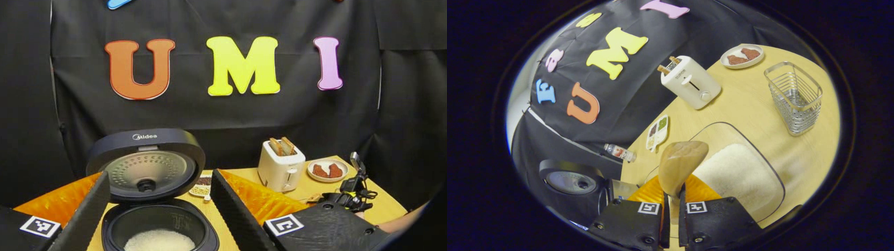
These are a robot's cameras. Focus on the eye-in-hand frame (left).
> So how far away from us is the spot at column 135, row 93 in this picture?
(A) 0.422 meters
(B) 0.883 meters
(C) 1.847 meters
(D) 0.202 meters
(B)
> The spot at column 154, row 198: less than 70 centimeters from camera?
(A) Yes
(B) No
(A)
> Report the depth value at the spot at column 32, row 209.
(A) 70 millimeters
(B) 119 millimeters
(A)
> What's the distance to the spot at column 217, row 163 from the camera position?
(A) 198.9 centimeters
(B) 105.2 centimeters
(B)
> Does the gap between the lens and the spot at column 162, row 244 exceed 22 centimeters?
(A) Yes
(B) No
(A)
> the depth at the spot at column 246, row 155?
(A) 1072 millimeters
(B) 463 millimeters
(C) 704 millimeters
(A)
